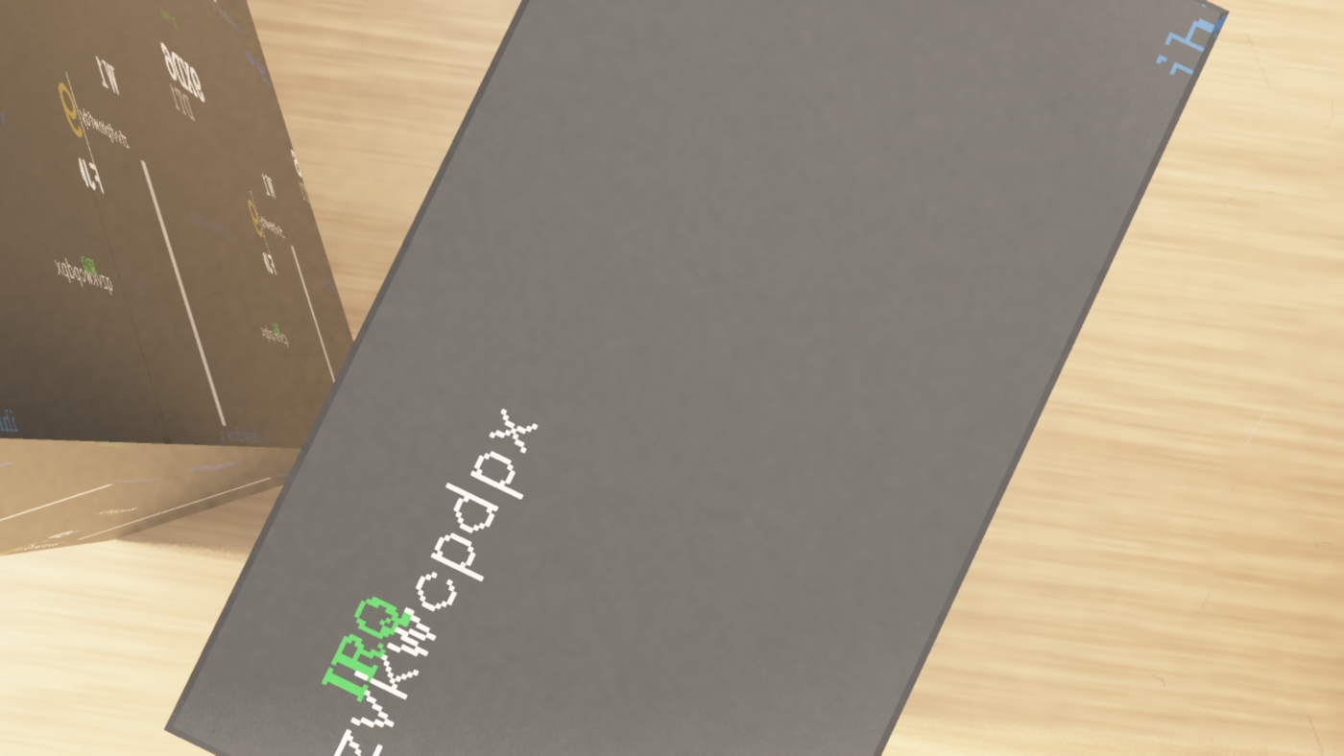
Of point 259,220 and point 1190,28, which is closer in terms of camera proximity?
point 1190,28

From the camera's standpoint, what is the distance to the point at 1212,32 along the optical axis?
140 millimetres

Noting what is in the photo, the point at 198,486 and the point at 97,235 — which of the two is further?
the point at 198,486

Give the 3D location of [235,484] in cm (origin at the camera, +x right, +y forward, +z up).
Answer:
(-7.4, 27.4, -1.8)

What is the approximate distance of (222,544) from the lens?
12.57 inches

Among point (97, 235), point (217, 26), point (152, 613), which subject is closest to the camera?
point (97, 235)

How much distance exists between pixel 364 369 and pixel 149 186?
82mm

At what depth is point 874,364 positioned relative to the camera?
13.8 cm

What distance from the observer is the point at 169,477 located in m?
0.221

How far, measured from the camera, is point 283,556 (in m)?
0.137

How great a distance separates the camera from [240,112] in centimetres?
28.1

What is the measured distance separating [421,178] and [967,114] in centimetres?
19.9

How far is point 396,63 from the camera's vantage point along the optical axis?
32.4 centimetres

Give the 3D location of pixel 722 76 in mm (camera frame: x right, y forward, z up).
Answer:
(4, 139, 26)

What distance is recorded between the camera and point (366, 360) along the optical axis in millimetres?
138

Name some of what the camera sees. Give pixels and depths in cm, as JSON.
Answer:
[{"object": "box", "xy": [697, 379], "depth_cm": 13.8}]

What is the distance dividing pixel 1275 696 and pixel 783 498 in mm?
217

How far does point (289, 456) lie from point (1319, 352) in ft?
0.660
